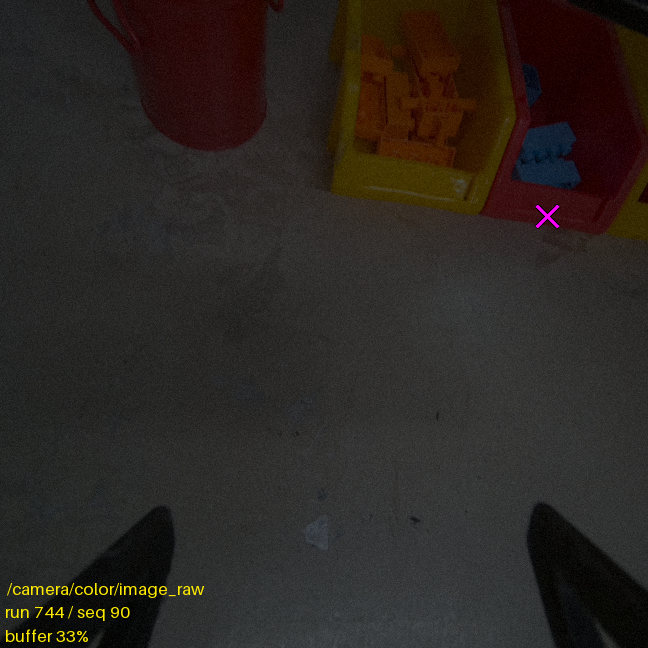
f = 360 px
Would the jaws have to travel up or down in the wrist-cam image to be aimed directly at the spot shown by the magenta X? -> Up
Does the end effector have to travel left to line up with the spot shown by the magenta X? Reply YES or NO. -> NO
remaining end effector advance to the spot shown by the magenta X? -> 0.233 meters
